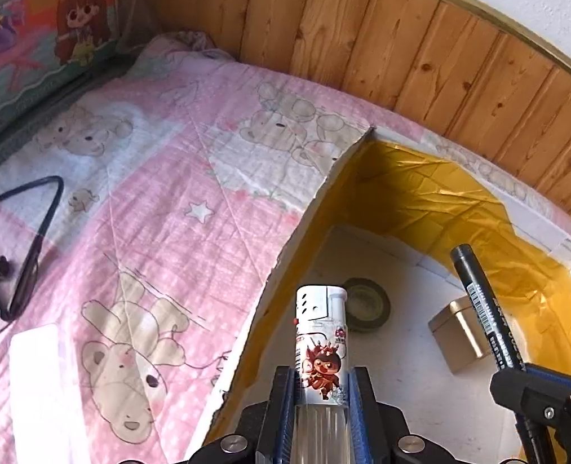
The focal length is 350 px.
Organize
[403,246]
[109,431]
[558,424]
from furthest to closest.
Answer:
[403,246]
[109,431]
[558,424]

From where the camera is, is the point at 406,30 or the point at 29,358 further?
the point at 406,30

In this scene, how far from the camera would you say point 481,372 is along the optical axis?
25.5cm

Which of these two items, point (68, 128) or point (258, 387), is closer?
point (258, 387)

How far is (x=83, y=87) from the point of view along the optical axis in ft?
1.491

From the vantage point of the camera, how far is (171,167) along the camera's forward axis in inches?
13.91

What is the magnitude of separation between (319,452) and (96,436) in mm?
177

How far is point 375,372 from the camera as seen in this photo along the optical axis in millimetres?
245

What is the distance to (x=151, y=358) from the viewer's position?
22.7 cm

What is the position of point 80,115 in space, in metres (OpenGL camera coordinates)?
(-0.277, 0.168, -0.397)

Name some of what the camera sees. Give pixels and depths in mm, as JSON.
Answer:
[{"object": "wood panelling", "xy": [436, 38], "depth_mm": 404}, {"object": "lighter", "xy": [321, 359], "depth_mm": 115}, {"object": "pink bear-print bedspread", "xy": [126, 196], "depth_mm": 320}, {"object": "pale flat case", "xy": [41, 399], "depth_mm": 187}]

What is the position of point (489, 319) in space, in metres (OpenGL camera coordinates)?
(0.100, -0.041, -0.146)

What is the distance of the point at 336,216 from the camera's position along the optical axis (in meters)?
0.307

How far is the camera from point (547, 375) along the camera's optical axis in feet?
0.385

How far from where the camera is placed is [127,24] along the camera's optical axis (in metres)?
0.507

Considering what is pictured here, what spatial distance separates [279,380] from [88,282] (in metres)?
0.221

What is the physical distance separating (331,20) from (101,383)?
20.50 inches

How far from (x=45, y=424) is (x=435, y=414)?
29.9 centimetres
